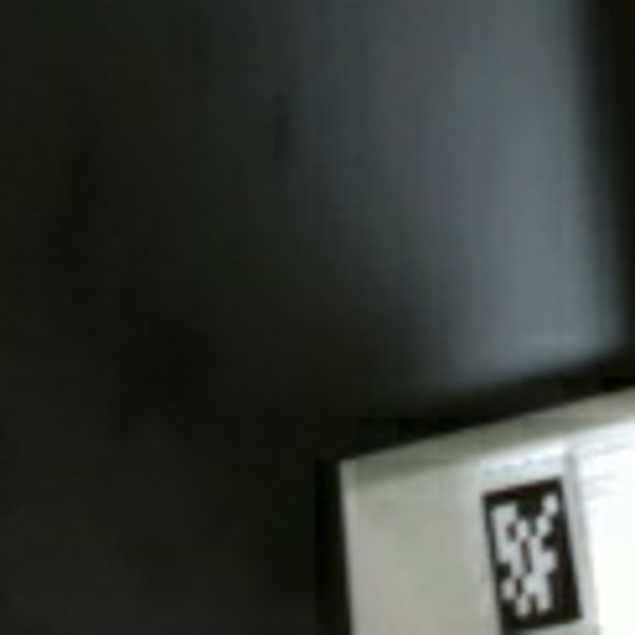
(1) What's the distance to the surface at 389,446 from the camera position in centimetres?
Solution: 21.0 centimetres
(2) Please verify whether the lens is less than 10 centimetres from the surface at 462,627.
Solution: no
(3) Given 9 centimetres, is the surface at 219,518 nearer the camera than that?
Solution: no
(4) How far apart are the surface at 462,627 and the surface at 33,95 in real space, point to point in centimetres?
Solution: 12.3 centimetres
(5) What is the depth value of the surface at 105,23 in centimetres?
Solution: 18.1 centimetres
(6) Camera distance of the surface at 33,95 in centimetres?
Solution: 18.2 centimetres
(7) I'm wondering how far the surface at 219,518 is from the surface at 105,23. Use centimetres.
Solution: 7.5 centimetres
